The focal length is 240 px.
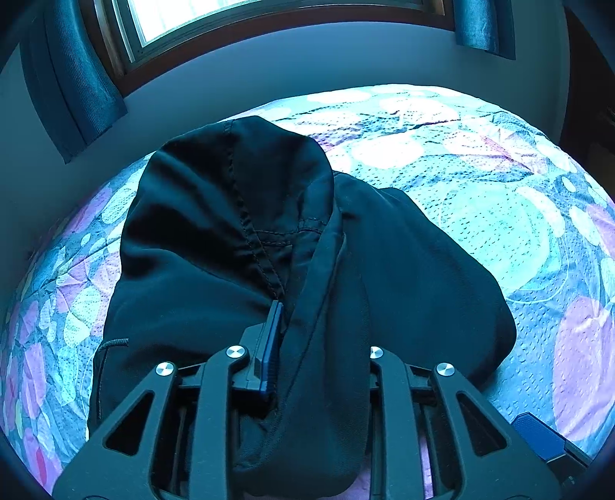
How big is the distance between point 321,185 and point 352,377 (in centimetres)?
12.1

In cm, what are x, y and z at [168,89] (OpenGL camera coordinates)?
(-40.0, 46.5, -48.4)

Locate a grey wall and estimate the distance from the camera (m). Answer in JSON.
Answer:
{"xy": [308, 69], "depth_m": 0.552}

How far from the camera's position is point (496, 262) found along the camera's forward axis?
0.16 metres

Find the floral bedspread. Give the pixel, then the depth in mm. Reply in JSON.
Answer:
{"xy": [481, 185], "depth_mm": 220}

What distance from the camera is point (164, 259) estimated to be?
14.1 centimetres

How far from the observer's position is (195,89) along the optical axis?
0.51 meters

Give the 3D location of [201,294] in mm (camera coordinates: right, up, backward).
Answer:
(-62, -26, -129)

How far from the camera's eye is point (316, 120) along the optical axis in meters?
0.35

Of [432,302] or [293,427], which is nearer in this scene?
[293,427]

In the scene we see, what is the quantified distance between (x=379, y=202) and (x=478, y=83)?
1.05 m

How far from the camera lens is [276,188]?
6.68 inches

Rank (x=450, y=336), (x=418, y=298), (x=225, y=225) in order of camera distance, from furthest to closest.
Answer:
1. (x=225, y=225)
2. (x=418, y=298)
3. (x=450, y=336)

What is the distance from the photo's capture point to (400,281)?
14.3 cm

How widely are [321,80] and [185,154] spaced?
61.7 centimetres

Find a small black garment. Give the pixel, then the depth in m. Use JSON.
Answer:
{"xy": [238, 231], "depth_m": 0.160}

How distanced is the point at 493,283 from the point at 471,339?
0.05 meters

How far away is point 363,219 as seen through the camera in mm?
177

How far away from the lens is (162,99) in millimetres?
497

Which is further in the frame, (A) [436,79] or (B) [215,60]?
(A) [436,79]
